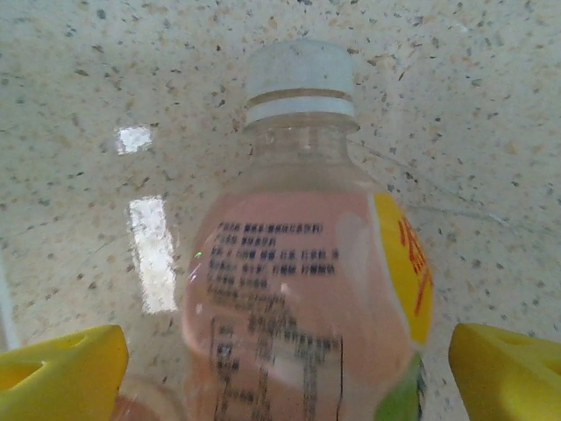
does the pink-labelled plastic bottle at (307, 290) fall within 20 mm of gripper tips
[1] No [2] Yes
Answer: 1
